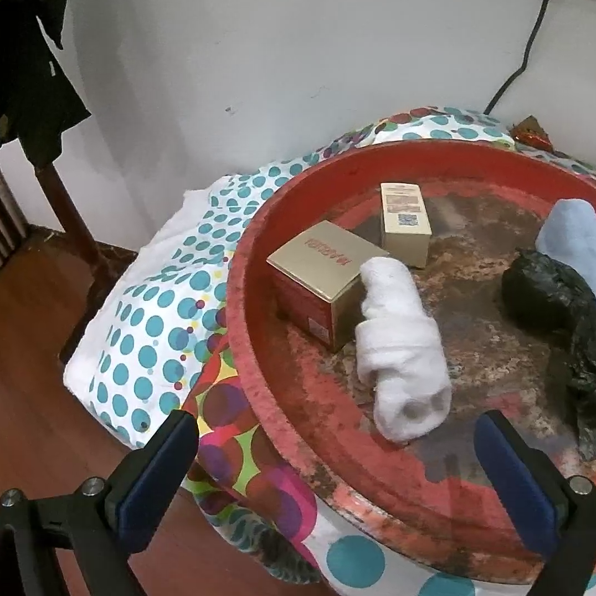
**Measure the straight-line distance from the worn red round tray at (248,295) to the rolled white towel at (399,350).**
8.1 centimetres

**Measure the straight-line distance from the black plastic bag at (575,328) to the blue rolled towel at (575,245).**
8.0 centimetres

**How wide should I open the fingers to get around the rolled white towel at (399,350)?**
3.5 centimetres

